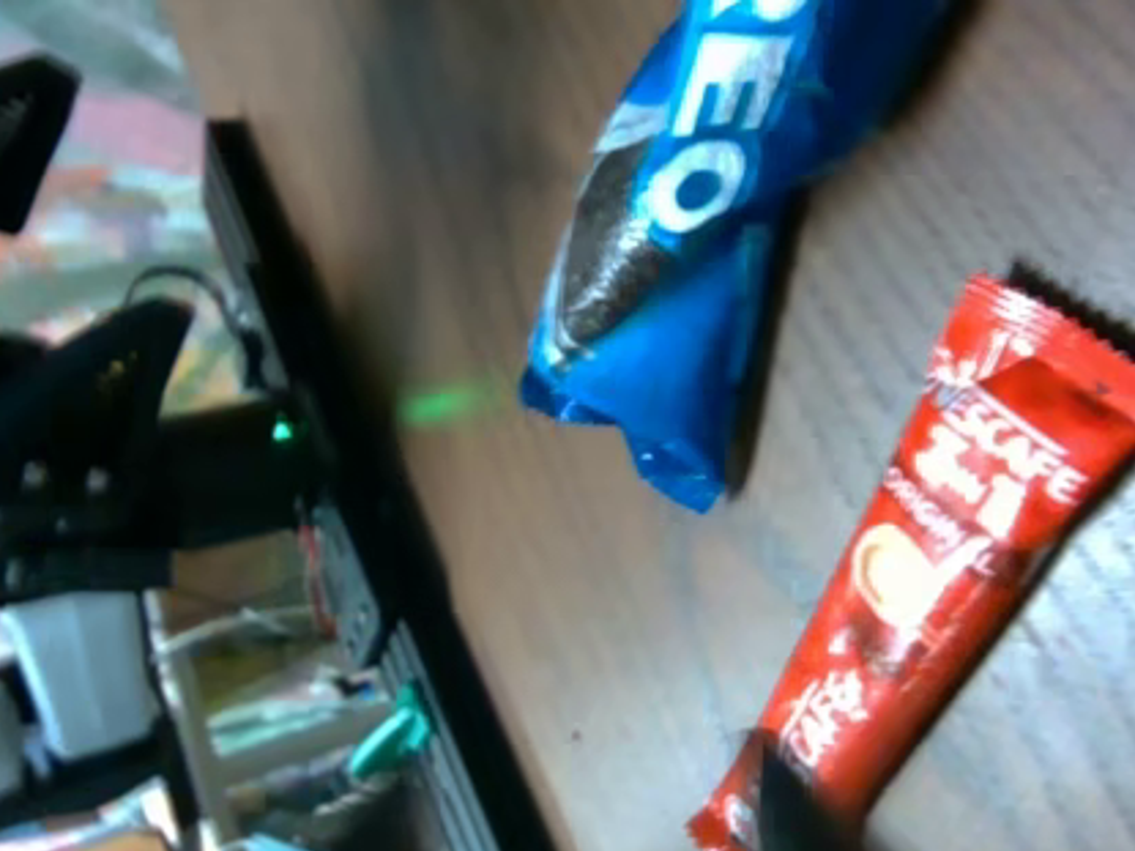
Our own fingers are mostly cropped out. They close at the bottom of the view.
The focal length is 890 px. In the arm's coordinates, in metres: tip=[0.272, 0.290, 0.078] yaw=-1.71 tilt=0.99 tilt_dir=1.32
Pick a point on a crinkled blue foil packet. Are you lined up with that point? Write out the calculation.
Crinkled blue foil packet: at (769, 83)
Where the gripper would land, going straight down: (1036, 606)
Offset right in the picture ≈ -0.038 m
Offset up in the picture ≈ 0.077 m
Picture right, in the arm's axes = (cos(yaw), sin(yaw)) = (cos(-1.71), sin(-1.71)) = (-0.139, -0.990)
Picture up, in the arm's axes = (-sin(yaw), cos(yaw)) = (0.990, -0.139)
Move = offset right × picture right + offset up × picture up = -0.038 × (-0.139, -0.990) + 0.077 × (0.990, -0.139) = (0.082, 0.027) m
Target = tip + move = (0.272, 0.290) + (0.082, 0.027) = (0.354, 0.317) m
Distance to move = √(0.082² + 0.027²) = 0.086 m
Lined up (within 0.02 m)? 0.086 ≥ 0.02, so no
